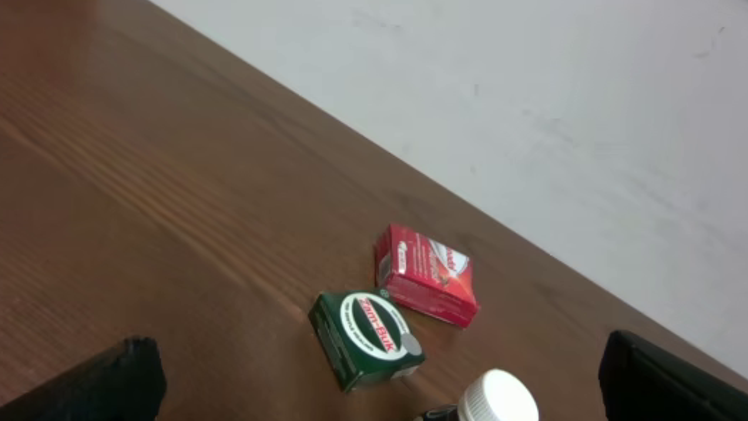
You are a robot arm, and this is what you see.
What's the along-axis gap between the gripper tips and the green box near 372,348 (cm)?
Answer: 15.5 cm
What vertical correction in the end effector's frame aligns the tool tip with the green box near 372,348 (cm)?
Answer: 15.1 cm down
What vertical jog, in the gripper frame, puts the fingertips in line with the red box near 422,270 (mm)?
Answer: 154 mm down
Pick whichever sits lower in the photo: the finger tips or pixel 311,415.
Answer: pixel 311,415
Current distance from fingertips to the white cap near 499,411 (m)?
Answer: 0.124 m
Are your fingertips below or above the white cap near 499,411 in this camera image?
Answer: above
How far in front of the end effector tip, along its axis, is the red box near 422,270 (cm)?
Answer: 24.6 cm
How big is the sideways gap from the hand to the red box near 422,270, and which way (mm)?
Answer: 41 mm right
